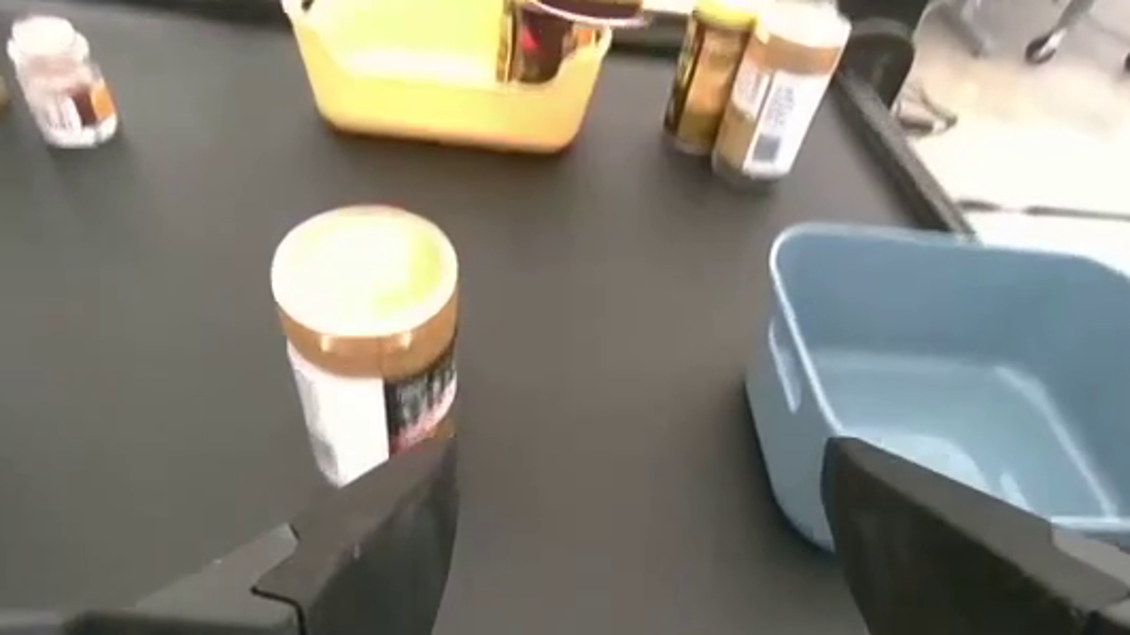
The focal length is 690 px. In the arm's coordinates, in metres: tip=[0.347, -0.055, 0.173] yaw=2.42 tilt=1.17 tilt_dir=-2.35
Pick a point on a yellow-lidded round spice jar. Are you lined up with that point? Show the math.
Yellow-lidded round spice jar: pixel (366, 260)
Going straight down, the gripper lands: below the image
Offset right in the image ~ -0.073 m
Offset up in the image ~ 0.117 m
Image right, in the arm's axes = (cos(yaw), sin(yaw)) = (cos(2.42), sin(2.42)) = (-0.751, 0.661)
Image up, in the arm's axes = (-sin(yaw), cos(yaw)) = (-0.661, -0.751)
Move = offset right * image right + offset up * image up = -0.073 * (-0.751, 0.661) + 0.117 * (-0.661, -0.751) = (-0.023, -0.136) m
Target = tip + move = (0.347, -0.055) + (-0.023, -0.136) = (0.324, -0.191) m
Distance to move = sqrt((-0.023)**2 + (-0.136)**2) = 0.138 m
Lined up (within 0.02 m)? 0.138 >= 0.02, so no
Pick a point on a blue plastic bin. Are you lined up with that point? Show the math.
Blue plastic bin: pixel (950, 347)
Going straight down, the gripper lands: below the image
Offset right in the image ~ 0.221 m
Offset up in the image ~ 0.213 m
Image right, in the arm's axes = (cos(yaw), sin(yaw)) = (cos(2.42), sin(2.42)) = (-0.751, 0.661)
Image up, in the arm's axes = (-sin(yaw), cos(yaw)) = (-0.661, -0.751)
Move = offset right * image right + offset up * image up = 0.221 * (-0.751, 0.661) + 0.213 * (-0.661, -0.751) = (-0.307, -0.014) m
Target = tip + move = (0.347, -0.055) + (-0.307, -0.014) = (0.040, -0.069) m
Distance to move = sqrt((-0.307)**2 + (-0.014)**2) = 0.307 m
Lined up (within 0.02 m)? 0.307 >= 0.02, so no
